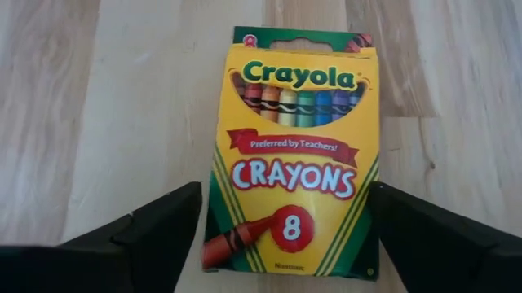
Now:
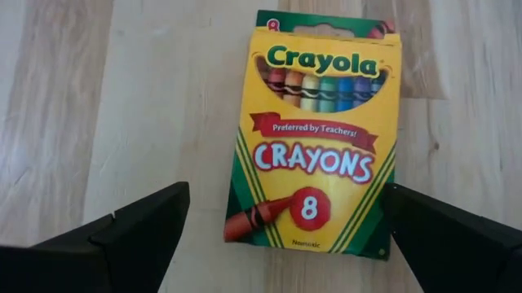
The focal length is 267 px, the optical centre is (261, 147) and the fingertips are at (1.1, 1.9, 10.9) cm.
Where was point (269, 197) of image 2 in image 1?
[249, 218]
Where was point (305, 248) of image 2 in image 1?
[289, 272]
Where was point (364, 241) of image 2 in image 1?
[351, 261]
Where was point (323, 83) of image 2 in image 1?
[301, 97]
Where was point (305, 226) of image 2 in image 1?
[288, 248]
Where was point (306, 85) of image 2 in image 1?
[283, 100]
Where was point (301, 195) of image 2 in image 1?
[282, 214]
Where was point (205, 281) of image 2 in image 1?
out of view
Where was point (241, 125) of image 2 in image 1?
[218, 143]
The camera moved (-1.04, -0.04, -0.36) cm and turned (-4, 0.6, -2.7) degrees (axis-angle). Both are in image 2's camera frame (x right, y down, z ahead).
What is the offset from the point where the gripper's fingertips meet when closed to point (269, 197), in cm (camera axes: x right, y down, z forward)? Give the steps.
In image 1: (249, 218)
Lens distortion: small
With the camera's turn undone = (249, 218) rotated by (4, -0.6, 2.7) degrees = (244, 198)
Parallax in x = 244 - 269 = -25 px
Pixels from centre = 244 - 261 = -17 px
Depth = (focal length × move right - pixels from centre × move ahead) / parallax = (267 × (-1.04) - (-17) × (-0.36)) / (-25) = (-277.68 - 6.12) / (-25) = -283.8 / (-25) = 11.4 cm
Right of the camera = (x - centre x) × depth / focal length = (269 - 261) × 11.4 / 267 = 0.3 cm
Down from the camera = (y - centre y) × depth / focal length = (197 - 147) × 11.4 / 267 = 2.1 cm
Offset = (right, down, depth) - fingertips = (0.3, 2.1, 11.4) - (1.1, 1.9, 10.9) = (-0.8, 0.2, 0.5) cm
Would closing now pinch that exact spot? yes
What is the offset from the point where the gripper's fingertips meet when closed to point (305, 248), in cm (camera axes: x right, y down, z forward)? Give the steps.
In image 1: (289, 272)
Lens distortion: small
With the camera's turn undone = (289, 272) rotated by (4, -0.6, 2.7) degrees = (280, 251)
Parallax in x = 280 - 305 = -25 px
Pixels from centre = 280 - 261 = 19 px
Depth = (focal length × move right - pixels from centre × move ahead) / parallax = (267 × (-1.04) - 19 × (-0.36)) / (-25) = (-277.68 - (-6.84)) / (-25) = -270.84 / (-25) = 10.8 cm
Right of the camera = (x - centre x) × depth / focal length = (305 - 261) × 10.8 / 267 = 1.8 cm
Down from the camera = (y - centre y) × depth / focal length = (248 - 147) × 10.8 / 267 = 4.1 cm
Offset = (right, down, depth) - fingertips = (1.8, 4.1, 10.8) - (1.1, 1.9, 10.9) = (0.7, 2.2, -0.1) cm
Would closing now pinch that exact spot? no
